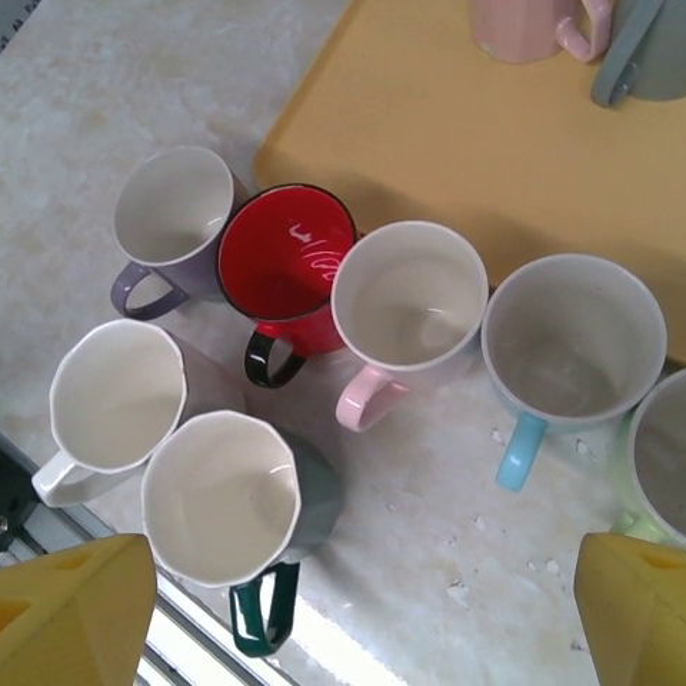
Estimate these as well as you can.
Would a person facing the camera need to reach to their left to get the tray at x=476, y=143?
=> yes
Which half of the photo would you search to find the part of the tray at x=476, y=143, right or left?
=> right
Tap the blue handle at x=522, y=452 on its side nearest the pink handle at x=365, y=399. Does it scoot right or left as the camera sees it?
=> right
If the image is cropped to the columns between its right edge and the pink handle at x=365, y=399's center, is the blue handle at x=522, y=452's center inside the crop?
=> yes
